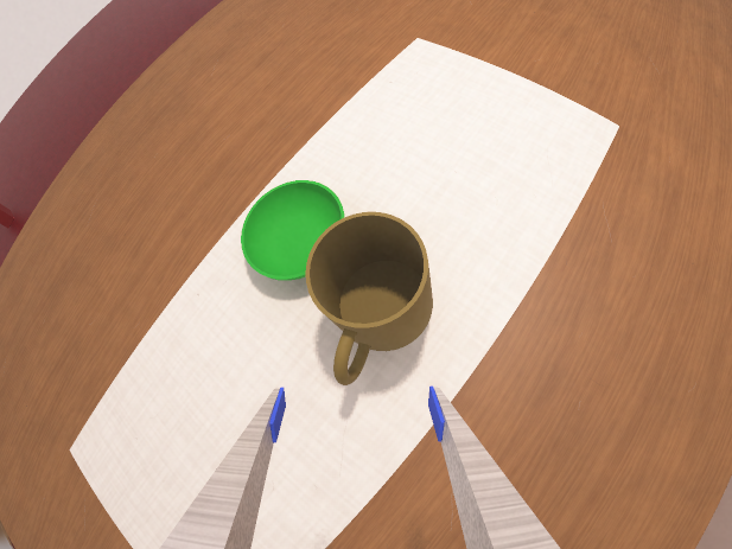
Prompt: Which sits in front relative to the camera, the point at <451, 6> or the mug seen at <370, 286>?
Response: The mug seen at <370, 286>

Prompt: So how far is the bowl seen at <287, 228> from the point at <636, 26> (mm)? Roughly is fine. Spell it out.
Response: Five hundred ninety-six millimetres

Prompt: Is the point at <606, 500> further back in the scene than the bowl seen at <287, 228>? Answer yes or no.
Response: No

Prompt: How much extra distance from the camera does the point at <636, 26> have compared with the point at <126, 413> (mm)? Roughly is fine. Spell it out.
Response: Sixty-four millimetres

Prompt: Tell which is farther away: the point at <685, 190> or the point at <49, 385>.
Response: The point at <49, 385>

Prompt: Under 200 millimetres from the camera, the point at <357, 460>? Answer yes or no.
Response: No

